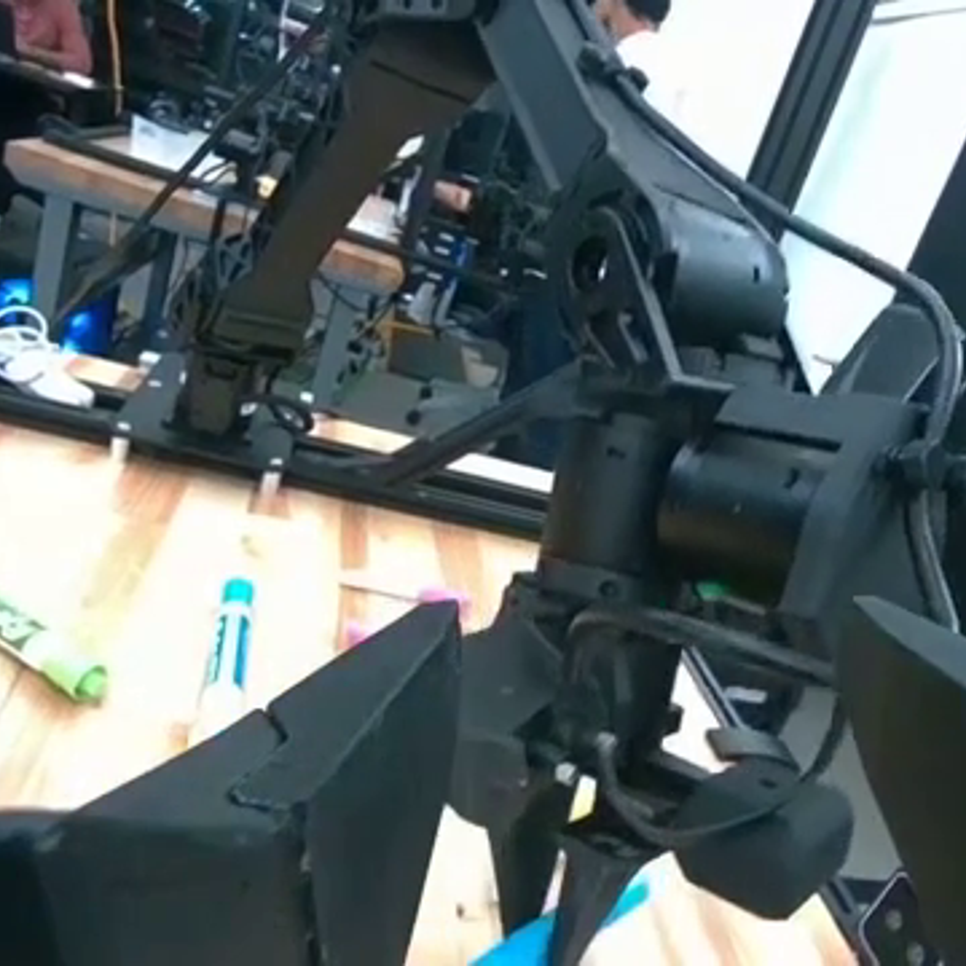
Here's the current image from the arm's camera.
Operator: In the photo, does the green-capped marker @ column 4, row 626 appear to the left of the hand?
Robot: Yep
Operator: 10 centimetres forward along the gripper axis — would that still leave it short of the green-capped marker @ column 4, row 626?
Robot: Yep
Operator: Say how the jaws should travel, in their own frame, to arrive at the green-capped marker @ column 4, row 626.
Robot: 28.1 centimetres to the left, then 14.2 centimetres down, then 26.0 centimetres forward
